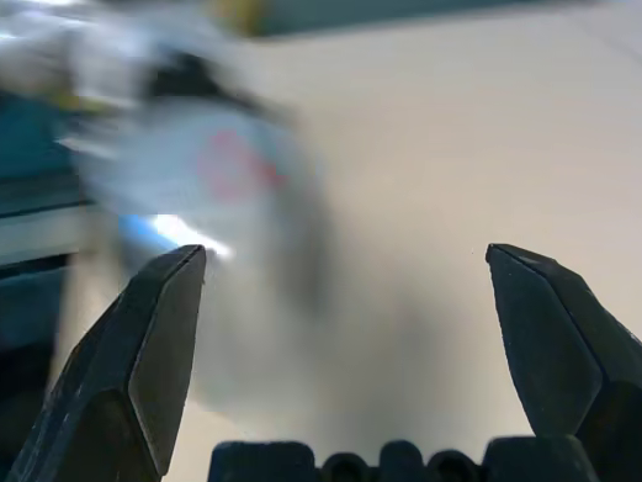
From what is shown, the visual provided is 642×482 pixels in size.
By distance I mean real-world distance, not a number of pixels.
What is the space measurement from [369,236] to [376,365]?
0.365 ft

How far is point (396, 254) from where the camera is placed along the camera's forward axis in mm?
357

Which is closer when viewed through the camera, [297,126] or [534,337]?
[534,337]

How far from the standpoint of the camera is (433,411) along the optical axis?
0.889 feet

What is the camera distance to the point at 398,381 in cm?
28.5

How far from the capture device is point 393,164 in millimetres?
434

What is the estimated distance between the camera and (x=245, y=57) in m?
0.62

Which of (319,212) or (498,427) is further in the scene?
(319,212)

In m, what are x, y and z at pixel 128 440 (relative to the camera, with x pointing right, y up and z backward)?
(-0.031, -0.032, -0.078)

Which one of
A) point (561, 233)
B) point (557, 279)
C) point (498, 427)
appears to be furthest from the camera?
point (561, 233)

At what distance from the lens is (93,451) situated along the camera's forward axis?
70 millimetres

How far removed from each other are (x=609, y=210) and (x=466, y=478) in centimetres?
37.9

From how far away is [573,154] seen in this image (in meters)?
0.43

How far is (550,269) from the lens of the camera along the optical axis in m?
0.10

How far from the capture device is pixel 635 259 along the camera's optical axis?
0.34 metres

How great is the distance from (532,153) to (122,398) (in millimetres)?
435

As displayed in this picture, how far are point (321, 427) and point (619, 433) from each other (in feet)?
0.68

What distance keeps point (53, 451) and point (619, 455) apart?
0.08 meters

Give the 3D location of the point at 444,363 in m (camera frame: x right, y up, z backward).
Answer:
(0.073, -0.073, -0.292)

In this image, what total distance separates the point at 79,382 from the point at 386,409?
224 millimetres

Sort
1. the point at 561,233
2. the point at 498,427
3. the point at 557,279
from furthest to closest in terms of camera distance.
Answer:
the point at 561,233 → the point at 498,427 → the point at 557,279

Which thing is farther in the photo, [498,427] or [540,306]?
[498,427]

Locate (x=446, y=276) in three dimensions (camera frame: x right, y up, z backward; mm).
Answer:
(87, -25, -340)
